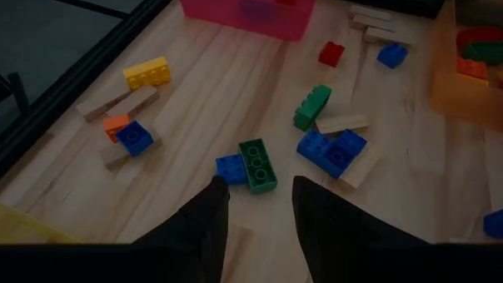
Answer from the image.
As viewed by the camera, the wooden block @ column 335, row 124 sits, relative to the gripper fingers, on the right.
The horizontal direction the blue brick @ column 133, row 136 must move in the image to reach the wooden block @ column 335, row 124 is right.
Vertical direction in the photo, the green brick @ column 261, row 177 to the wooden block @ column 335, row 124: up.
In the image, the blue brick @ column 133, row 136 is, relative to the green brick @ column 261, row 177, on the left.
